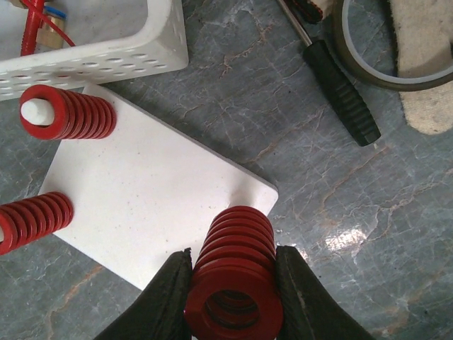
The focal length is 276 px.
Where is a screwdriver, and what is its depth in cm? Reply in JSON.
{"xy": [340, 91], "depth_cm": 17.1}
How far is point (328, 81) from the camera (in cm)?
17.4
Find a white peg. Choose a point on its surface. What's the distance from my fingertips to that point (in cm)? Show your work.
Where the fingertips would meet: at (226, 263), depth ≈ 9.6 cm
White peg: at (36, 112), depth ≈ 14.1 cm
Ahead = object depth - fingertip depth = 14.1 - 9.6 = 4.5 cm
Right of the fingertips ≈ -9.9 cm
Down from the fingertips ≈ -6.2 cm
Total distance = √(ahead² + right² + down²) = √(4.5² + (-9.9)² + (-6.2)²) = 12.5 cm
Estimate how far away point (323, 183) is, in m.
0.195
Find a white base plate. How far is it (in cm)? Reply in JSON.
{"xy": [156, 191], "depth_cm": 19.9}
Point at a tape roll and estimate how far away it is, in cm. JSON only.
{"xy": [397, 57], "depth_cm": 17.7}
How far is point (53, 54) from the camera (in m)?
0.124
